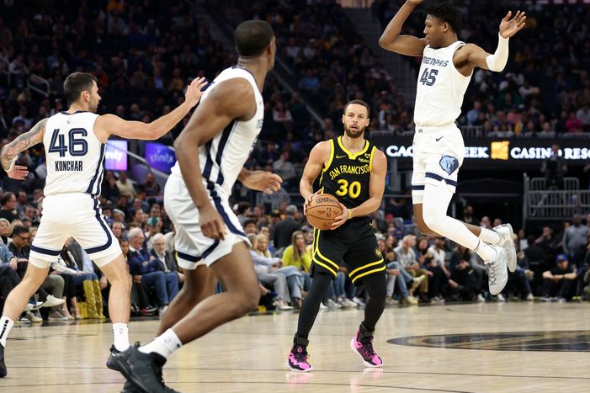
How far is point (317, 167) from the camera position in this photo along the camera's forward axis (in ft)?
49.0

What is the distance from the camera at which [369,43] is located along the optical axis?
211ft

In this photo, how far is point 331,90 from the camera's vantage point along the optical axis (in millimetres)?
55337

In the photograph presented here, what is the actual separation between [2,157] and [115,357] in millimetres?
4605

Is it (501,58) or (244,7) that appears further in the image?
(244,7)

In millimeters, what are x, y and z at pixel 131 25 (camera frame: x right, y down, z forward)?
(-4448, -4654, 54352)

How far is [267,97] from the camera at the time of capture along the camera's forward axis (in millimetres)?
53254

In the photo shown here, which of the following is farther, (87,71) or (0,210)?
(87,71)

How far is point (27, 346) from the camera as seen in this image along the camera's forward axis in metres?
18.0

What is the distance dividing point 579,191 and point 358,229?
105 ft

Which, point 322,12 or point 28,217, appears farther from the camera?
point 322,12

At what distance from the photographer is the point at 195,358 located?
15.6 metres

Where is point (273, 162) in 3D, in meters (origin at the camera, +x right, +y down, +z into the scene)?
(-0.49, -0.76, 45.13)

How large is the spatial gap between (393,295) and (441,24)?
19.8 metres

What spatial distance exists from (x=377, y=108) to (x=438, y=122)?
127 feet

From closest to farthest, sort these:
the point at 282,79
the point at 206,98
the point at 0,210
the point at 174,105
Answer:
the point at 206,98
the point at 0,210
the point at 174,105
the point at 282,79

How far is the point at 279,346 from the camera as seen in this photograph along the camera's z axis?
1775 centimetres

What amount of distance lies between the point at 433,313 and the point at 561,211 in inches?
751

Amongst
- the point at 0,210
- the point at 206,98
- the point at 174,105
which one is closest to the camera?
the point at 206,98

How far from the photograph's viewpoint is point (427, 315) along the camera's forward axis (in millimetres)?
26856

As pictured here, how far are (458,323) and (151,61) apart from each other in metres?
28.7

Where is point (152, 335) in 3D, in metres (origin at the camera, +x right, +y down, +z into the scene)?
(-1.44, 1.40, 20.16)

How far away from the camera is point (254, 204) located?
137 ft
